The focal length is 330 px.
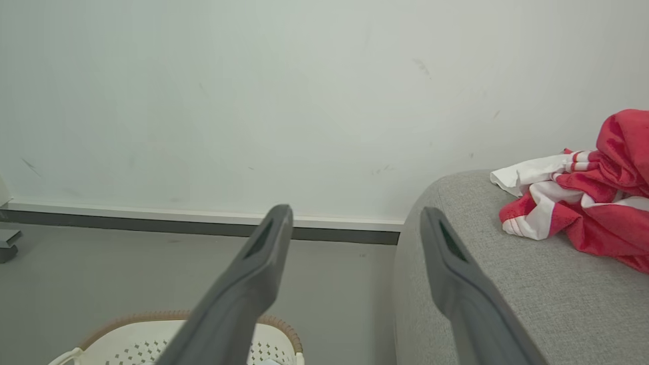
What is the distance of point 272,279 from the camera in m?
0.09

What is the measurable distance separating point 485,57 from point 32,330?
3.245 feet

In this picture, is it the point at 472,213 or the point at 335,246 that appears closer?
the point at 472,213

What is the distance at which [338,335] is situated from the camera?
1.964 ft

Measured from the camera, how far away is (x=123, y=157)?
0.78m

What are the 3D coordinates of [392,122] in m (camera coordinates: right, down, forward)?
(0.137, -0.123, 0.657)

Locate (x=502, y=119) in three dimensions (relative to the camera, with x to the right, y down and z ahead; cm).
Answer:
(35.5, -12.8, 62.0)

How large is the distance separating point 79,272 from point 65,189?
0.23 meters

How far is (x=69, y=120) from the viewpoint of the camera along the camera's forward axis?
0.75m

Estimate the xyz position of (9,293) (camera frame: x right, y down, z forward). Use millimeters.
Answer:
(-670, 235, 713)

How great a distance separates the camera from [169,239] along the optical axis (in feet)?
2.81

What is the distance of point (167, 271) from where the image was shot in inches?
29.84

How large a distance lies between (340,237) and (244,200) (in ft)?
0.82

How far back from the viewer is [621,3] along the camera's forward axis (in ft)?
1.62

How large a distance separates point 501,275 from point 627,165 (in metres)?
0.13

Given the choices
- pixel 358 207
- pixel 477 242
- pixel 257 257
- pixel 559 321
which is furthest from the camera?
pixel 358 207

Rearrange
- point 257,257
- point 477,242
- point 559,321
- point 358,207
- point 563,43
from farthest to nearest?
point 358,207 → point 563,43 → point 477,242 → point 559,321 → point 257,257

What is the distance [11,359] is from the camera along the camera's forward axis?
1.895ft

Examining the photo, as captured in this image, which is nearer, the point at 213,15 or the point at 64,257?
the point at 213,15

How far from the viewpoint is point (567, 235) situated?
27.1cm

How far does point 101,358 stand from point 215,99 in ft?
1.56

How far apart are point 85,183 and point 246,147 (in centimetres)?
43.2

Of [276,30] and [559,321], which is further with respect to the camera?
[276,30]
